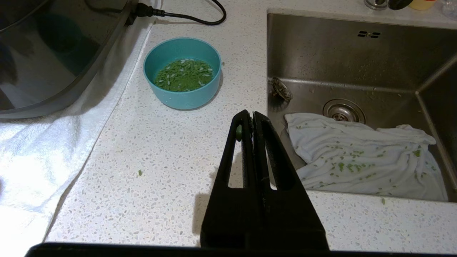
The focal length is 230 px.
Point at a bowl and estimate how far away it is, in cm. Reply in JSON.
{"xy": [180, 48], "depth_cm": 34.6}
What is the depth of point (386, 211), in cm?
27.6
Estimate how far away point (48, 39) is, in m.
0.220
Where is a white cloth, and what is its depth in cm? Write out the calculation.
Pixel: (364, 160)
Edge pixels: (295, 149), (436, 163)
Span in the image = √((436 - 295)² + (163 - 149)²) = 142 px
True span ≈ 31.5 cm
Depth = focal length × true span / span in the image = 230 × 31.5 / 142 = 51.0 cm
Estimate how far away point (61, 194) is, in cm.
26.1
